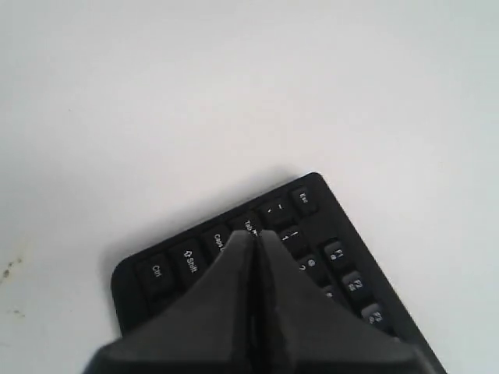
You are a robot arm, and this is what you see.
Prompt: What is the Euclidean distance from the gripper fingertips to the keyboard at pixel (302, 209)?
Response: 110 mm

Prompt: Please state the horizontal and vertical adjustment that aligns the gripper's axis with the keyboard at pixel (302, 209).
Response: right: 31 mm, then down: 26 mm

